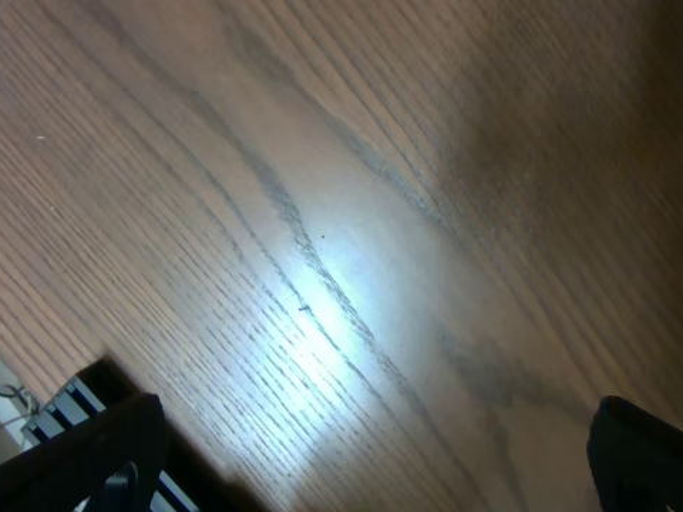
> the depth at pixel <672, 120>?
7.5 in
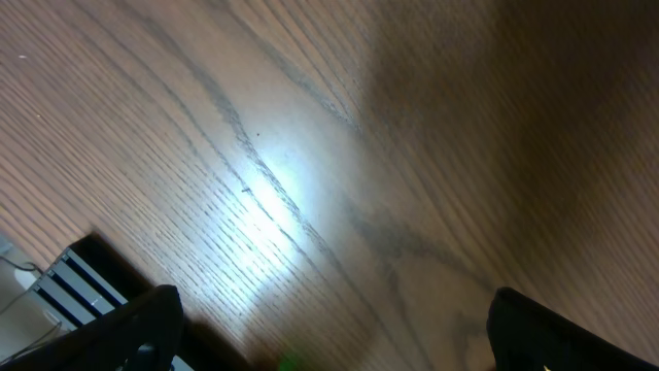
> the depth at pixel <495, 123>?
8.1 in
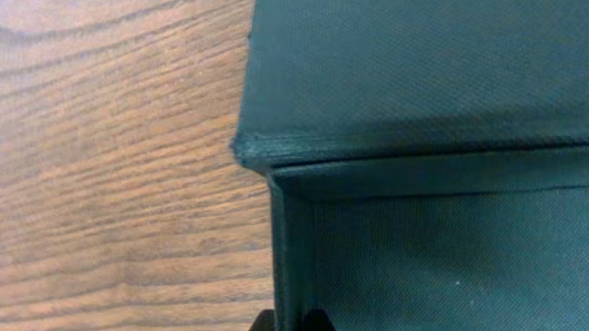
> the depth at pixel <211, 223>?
7.8 in
